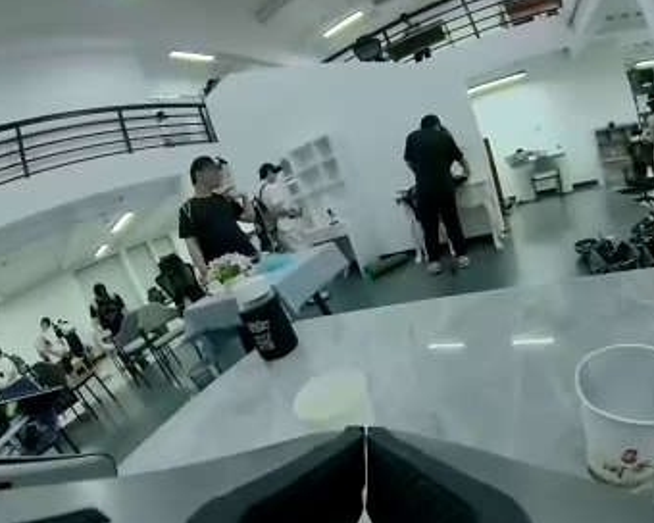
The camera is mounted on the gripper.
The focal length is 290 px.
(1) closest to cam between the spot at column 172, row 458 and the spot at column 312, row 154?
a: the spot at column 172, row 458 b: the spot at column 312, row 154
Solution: a
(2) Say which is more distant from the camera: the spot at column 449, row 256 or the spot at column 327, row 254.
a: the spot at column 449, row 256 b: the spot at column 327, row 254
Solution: a
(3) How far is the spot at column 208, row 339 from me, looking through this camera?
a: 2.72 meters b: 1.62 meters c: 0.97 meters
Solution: b
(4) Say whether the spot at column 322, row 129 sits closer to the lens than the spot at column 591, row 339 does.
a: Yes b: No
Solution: b
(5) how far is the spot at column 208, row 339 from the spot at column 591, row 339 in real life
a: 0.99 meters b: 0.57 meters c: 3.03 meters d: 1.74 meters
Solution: d
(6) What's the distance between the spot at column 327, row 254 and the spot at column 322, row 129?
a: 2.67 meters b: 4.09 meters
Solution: a
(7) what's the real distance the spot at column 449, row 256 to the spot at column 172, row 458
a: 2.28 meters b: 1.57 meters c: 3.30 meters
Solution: c
